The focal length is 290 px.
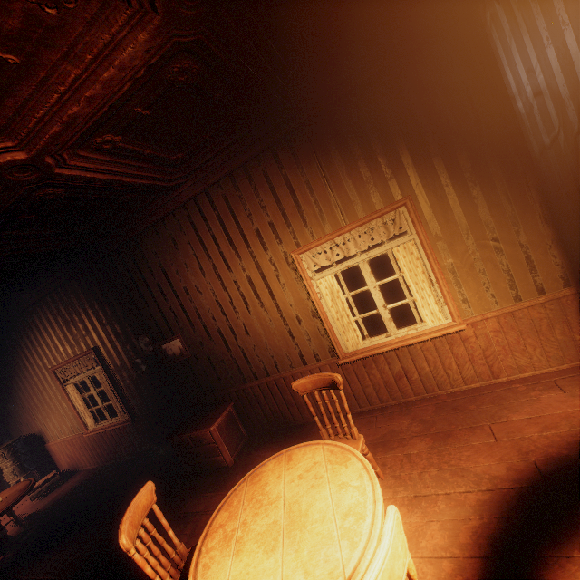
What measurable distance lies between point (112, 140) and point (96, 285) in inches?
140

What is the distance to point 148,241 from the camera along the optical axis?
4.60 meters

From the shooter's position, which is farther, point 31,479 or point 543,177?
point 31,479

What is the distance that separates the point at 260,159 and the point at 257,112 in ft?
2.10

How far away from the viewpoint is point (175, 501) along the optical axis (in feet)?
13.4

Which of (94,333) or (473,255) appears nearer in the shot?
(473,255)

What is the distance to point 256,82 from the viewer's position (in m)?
2.61

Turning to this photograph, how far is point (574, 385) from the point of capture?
295 centimetres

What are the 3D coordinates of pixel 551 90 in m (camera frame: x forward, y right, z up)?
(2.23, 2.01, 1.54)

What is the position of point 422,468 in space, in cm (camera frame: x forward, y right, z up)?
(283, 130, -174)

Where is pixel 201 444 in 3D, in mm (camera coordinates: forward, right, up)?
(4332, -1320, -2308)

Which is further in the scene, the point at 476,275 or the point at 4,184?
the point at 476,275

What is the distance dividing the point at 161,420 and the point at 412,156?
5936mm

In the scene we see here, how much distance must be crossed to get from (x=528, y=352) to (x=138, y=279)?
218 inches

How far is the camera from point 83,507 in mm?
5102

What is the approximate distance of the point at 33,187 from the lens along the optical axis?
2.61 meters

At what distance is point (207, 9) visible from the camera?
1.74 m

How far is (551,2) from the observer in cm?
190

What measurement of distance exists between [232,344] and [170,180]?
2510 millimetres

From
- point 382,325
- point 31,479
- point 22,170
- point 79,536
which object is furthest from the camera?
point 382,325

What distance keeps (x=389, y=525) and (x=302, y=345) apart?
9.85ft

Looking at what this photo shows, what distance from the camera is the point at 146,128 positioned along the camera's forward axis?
2533 mm

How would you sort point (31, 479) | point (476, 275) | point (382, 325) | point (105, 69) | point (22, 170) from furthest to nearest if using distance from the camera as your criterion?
point (382, 325), point (31, 479), point (476, 275), point (22, 170), point (105, 69)
